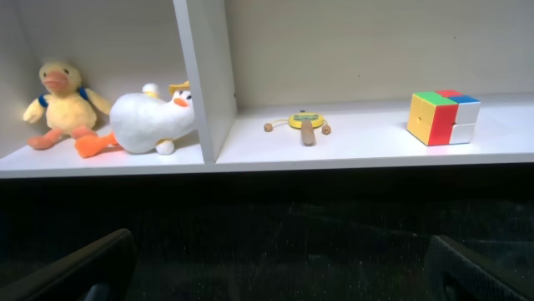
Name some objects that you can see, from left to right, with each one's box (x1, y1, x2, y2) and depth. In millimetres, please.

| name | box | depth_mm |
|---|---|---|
| yellow duck plush toy | [23, 63, 111, 150] | 408 |
| white duck plush toy | [75, 82, 194, 158] | 326 |
| yellow rattle drum | [264, 111, 331, 146] | 385 |
| colorful puzzle cube | [408, 90, 481, 145] | 302 |

